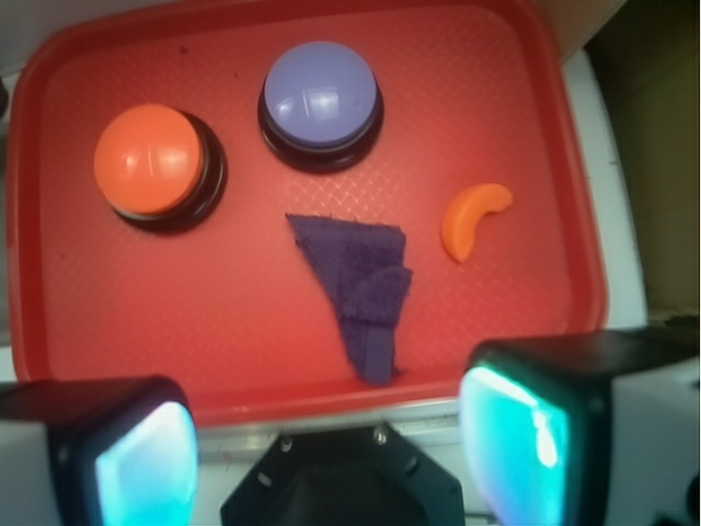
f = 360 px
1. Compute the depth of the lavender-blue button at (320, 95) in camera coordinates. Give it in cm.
Roughly 22.7cm from the viewpoint.
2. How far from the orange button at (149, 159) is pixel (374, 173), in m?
That's roughly 0.149m.
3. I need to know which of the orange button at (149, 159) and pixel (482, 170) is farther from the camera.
Pixel (482, 170) sits farther back.
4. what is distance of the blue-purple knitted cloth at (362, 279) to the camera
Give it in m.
Roughly 0.238m.
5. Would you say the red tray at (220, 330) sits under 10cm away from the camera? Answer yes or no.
no
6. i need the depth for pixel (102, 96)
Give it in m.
Somewhere near 0.266m.
